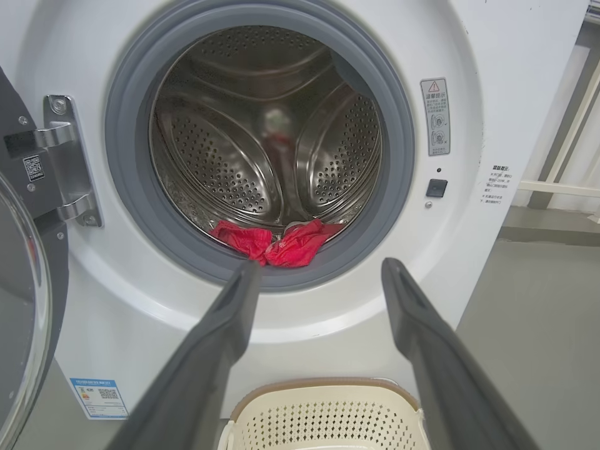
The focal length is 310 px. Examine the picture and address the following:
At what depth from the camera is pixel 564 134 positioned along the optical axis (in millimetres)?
1326

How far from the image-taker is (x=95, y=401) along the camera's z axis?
487 mm

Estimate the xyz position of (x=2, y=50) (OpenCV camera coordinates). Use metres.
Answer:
(-0.258, -0.152, 0.271)

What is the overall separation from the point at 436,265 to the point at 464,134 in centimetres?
16.5

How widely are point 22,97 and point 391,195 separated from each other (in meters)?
0.384

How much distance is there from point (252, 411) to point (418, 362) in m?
0.467

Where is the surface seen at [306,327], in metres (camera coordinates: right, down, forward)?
(0.010, 0.154, 0.449)

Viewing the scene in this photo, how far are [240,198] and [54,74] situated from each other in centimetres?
46.8

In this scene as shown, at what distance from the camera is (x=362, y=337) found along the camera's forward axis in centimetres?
44.8

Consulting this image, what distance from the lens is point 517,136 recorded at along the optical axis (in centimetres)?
32.1

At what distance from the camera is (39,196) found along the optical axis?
28.8 cm

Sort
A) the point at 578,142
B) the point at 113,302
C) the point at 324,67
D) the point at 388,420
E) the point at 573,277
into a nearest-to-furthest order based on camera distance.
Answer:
the point at 113,302 < the point at 388,420 < the point at 324,67 < the point at 573,277 < the point at 578,142

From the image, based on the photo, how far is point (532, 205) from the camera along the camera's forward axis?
60.16 inches

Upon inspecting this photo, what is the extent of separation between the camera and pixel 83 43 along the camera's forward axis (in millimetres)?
288

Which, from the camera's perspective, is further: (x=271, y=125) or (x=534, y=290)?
(x=534, y=290)

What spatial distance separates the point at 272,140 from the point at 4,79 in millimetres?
480

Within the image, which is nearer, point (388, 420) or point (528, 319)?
point (388, 420)

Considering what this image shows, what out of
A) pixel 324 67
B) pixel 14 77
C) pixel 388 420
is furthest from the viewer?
pixel 324 67

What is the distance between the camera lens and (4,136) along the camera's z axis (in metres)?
0.250

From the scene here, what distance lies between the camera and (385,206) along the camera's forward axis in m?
0.370

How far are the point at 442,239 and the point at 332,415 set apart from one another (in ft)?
1.163

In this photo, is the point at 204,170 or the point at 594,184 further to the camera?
the point at 594,184

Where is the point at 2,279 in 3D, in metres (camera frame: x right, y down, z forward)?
(-0.215, 0.039, 0.224)
